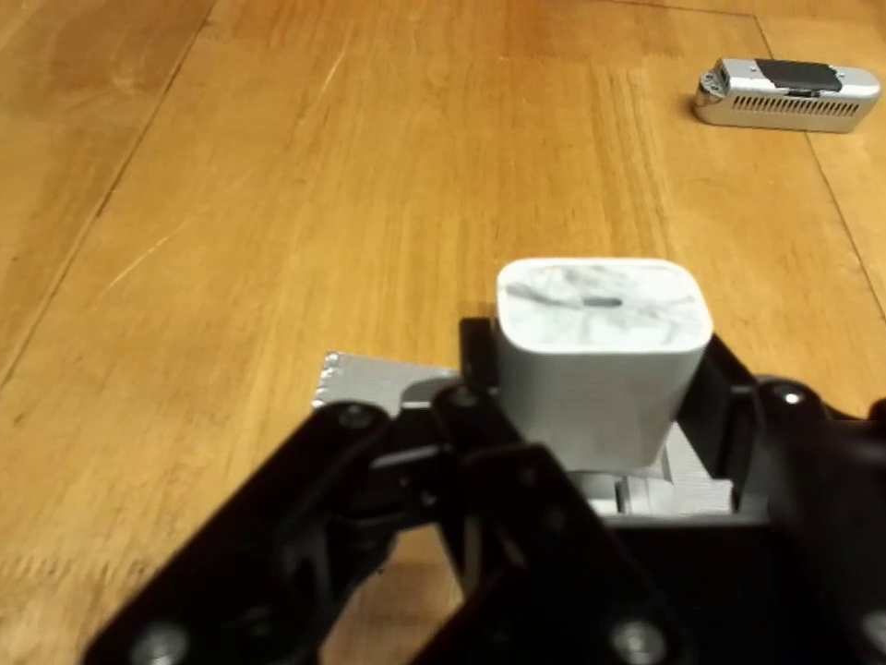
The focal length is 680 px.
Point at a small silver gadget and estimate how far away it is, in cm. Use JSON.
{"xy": [756, 93], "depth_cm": 32.3}
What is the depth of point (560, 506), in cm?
9.1
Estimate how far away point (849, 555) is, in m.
0.084
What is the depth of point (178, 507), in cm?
19.3
